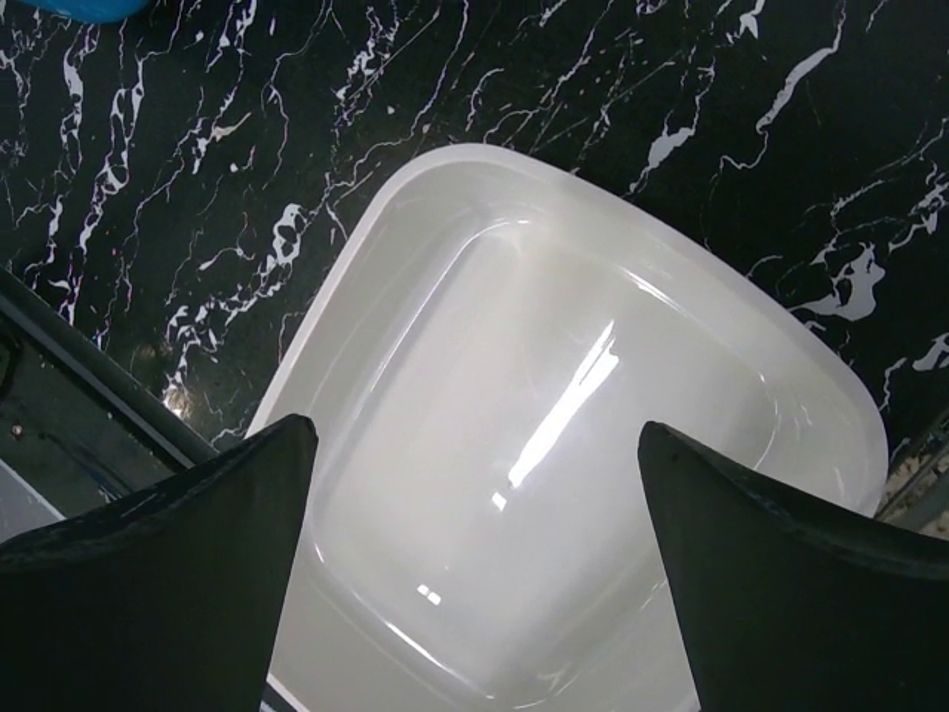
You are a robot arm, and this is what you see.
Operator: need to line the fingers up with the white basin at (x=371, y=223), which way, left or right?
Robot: Left
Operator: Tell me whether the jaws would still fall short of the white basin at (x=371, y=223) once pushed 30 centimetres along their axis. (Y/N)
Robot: N
